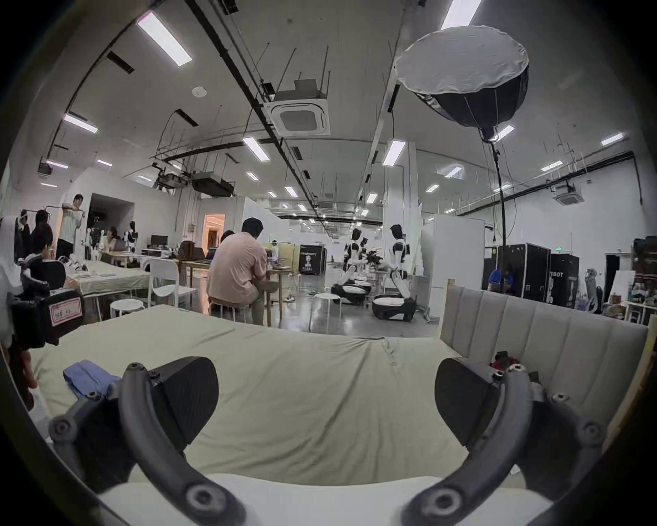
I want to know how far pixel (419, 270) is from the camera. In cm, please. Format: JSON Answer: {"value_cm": 335.1}
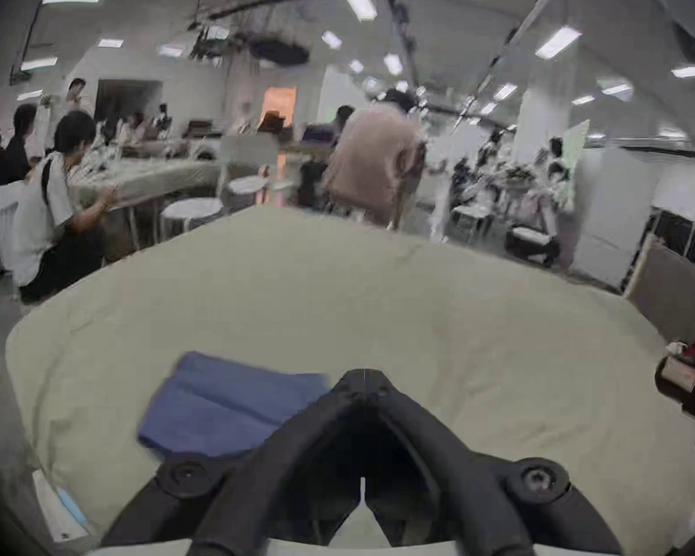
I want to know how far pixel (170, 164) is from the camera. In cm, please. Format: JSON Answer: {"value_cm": 148.2}
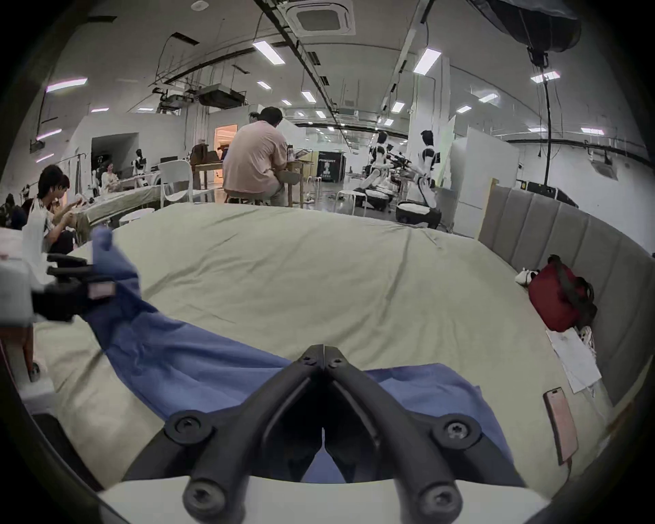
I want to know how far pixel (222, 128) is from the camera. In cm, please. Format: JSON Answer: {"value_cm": 545.4}
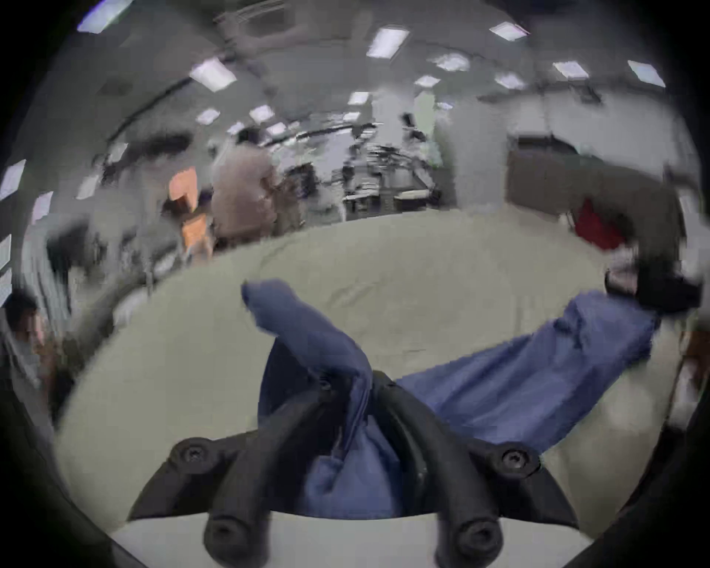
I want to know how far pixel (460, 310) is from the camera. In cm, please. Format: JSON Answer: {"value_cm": 31.5}
